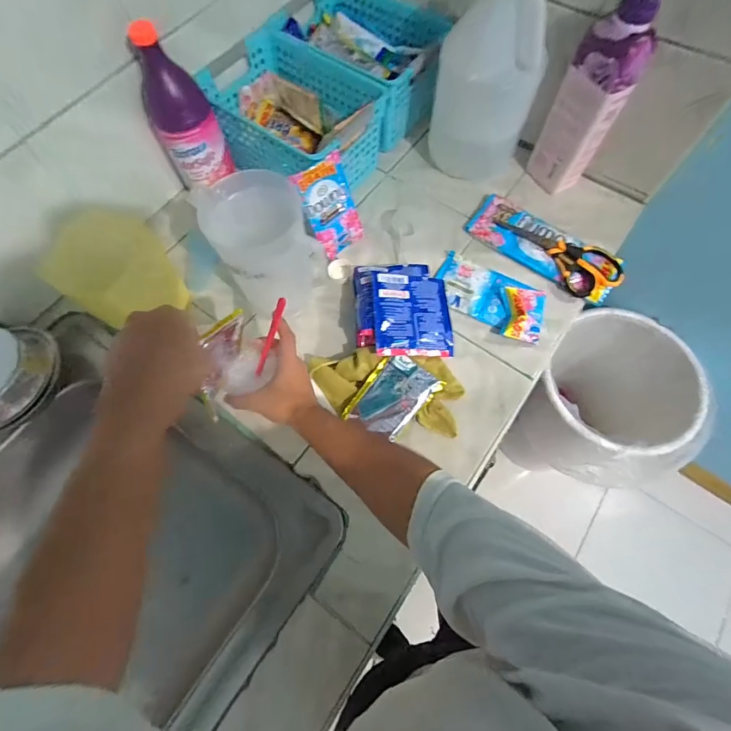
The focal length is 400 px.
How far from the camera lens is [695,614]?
1.263 metres

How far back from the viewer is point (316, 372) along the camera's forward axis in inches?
22.07

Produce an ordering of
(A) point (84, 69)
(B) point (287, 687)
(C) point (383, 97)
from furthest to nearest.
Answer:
(C) point (383, 97) > (A) point (84, 69) > (B) point (287, 687)

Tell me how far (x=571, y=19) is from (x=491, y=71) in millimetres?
145

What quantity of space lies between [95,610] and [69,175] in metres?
0.559

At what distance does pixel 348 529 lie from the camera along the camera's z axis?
502 millimetres

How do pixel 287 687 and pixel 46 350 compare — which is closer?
pixel 287 687

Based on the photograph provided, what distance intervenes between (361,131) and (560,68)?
0.315 metres

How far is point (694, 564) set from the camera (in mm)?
1235

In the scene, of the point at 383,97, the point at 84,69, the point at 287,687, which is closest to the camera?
the point at 287,687

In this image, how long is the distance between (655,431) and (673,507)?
0.484 m

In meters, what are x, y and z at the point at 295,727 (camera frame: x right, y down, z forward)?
(-0.074, 0.381, 0.421)

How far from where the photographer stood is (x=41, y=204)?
0.529m

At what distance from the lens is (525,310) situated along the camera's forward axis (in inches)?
23.25

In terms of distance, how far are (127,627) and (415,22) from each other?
884 millimetres

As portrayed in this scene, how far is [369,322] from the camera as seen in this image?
0.557 meters

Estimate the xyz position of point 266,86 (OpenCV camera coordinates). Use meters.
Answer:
(-0.177, -0.495, 0.711)

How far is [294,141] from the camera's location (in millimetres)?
660

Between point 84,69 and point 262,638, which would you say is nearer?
point 262,638

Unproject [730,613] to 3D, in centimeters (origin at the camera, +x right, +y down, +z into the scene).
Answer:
(111.4, 75.8, 122.3)

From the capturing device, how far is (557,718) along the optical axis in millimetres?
192

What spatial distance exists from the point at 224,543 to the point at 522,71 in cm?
79.5

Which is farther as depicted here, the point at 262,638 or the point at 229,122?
the point at 229,122
